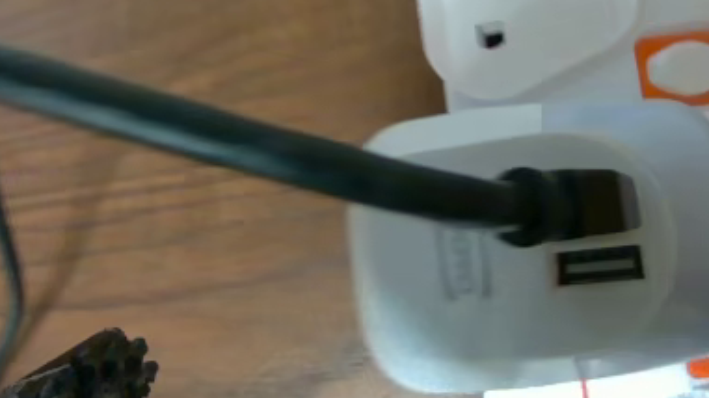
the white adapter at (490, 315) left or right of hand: Right
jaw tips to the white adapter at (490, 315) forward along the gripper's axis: 0.7 cm
